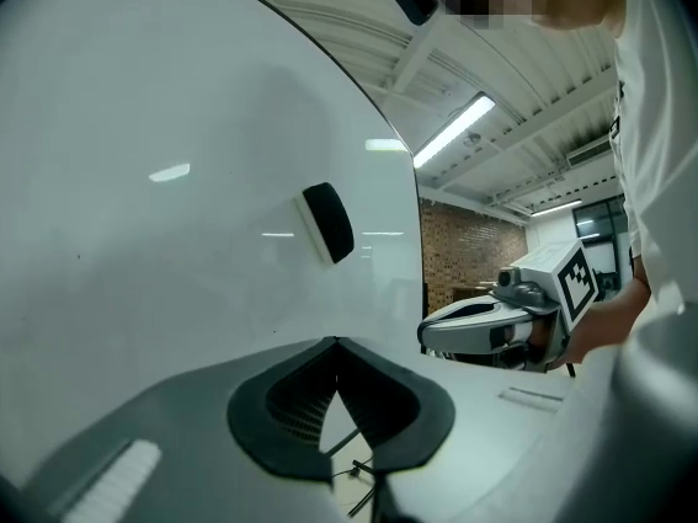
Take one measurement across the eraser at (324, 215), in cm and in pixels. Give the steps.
Actual span ~ 12.4 cm
Edge pixels: (310, 186), (344, 257)
Span in pixels = sqrt((344 - 310)**2 + (257 - 186)**2) = 79 px
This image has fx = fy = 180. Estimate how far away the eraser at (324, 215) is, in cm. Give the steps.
Distance = focal length * actual span / span in pixels = 180 * 12.4 / 79 = 28.3 cm
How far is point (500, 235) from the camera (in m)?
2.691
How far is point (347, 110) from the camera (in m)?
0.397
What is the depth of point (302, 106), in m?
0.285
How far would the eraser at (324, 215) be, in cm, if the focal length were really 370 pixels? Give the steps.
Distance = focal length * actual span / span in pixels = 370 * 12.4 / 79 = 58.1 cm
